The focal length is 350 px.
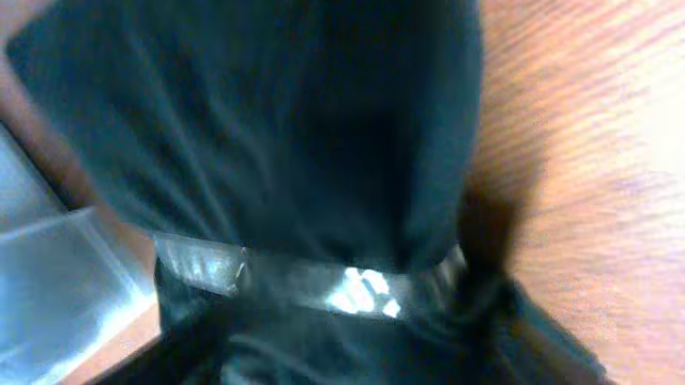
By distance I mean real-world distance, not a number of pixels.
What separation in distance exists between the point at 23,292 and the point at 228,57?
0.177m

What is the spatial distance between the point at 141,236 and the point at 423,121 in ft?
0.570

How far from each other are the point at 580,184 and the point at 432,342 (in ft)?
0.169

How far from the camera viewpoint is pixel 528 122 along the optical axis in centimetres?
7.3

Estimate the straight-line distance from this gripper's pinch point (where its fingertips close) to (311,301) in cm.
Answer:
1.1

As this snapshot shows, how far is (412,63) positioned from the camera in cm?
7.4

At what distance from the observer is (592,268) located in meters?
0.079

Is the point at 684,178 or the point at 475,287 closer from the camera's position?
the point at 684,178

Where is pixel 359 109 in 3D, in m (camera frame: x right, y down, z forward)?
(0.005, -0.019, 0.082)

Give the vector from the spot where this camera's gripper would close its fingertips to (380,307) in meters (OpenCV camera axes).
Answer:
(0.011, -0.003, -0.001)

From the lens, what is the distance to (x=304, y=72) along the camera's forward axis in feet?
0.281

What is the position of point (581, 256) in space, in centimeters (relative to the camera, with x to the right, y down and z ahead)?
(5.5, 1.5, 7.9)

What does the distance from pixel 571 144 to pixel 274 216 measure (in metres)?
0.079

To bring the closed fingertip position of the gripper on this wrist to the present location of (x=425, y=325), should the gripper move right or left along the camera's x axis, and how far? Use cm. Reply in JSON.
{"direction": "right", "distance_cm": 2.2}

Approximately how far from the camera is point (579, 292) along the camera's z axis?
0.082 meters

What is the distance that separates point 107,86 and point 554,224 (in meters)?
0.164

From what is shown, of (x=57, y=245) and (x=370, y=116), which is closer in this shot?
(x=370, y=116)

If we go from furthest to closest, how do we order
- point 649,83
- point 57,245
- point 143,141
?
point 57,245 → point 143,141 → point 649,83

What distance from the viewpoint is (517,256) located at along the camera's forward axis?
86 millimetres

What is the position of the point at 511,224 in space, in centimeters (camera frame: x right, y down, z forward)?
(4.2, 0.8, 8.4)

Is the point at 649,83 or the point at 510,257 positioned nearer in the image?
the point at 649,83

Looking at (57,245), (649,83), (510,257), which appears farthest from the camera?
(57,245)

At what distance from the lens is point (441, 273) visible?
88 mm

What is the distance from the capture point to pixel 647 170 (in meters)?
0.066

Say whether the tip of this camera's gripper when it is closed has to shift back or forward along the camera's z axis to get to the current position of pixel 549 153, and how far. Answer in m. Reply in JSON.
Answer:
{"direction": "back", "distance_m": 0.022}

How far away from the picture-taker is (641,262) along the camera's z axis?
2.87 inches

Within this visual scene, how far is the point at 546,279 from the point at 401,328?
3.8 cm
